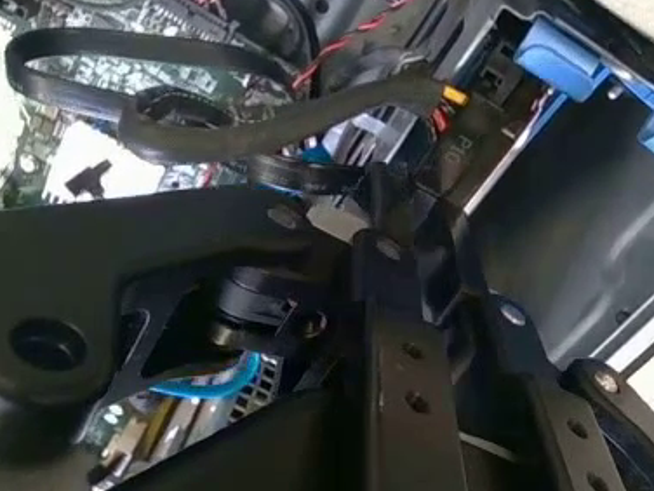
Q1. Which one is less deep in the scene, the surface at (101, 380) or the surface at (258, 140)? Answer in a sentence.
A1. Comparing the surface at (101, 380) with the surface at (258, 140), the nearer to the camera is the surface at (101, 380).

Q2. From the camera's point of view, which is nearer: the surface at (40, 159) or the surface at (367, 277)? Answer in a sentence.
A2. Of the surface at (40, 159) and the surface at (367, 277), the camera is closer to the surface at (367, 277).

Q3. Give me the direct distance from the surface at (324, 26) to the surface at (475, 54). Measure in cm. Answer in a sentence.
A3. Between the surface at (324, 26) and the surface at (475, 54), the distance is 15.5 cm.

Q4. I'd like to know the distance between the surface at (258, 140) and the surface at (367, 277). Measure in cm. Answer in a sentence.
A4. A string stretched from the surface at (258, 140) to the surface at (367, 277) would measure 4.0 cm.

Q5. 20 cm: is the surface at (324, 26) farther than that from the camera?
A5. yes

Q6. Camera-to-surface at (13, 359) range, in cm? Answer in a sentence.
A6. In camera coordinates, the surface at (13, 359) has a depth of 7.0 cm.

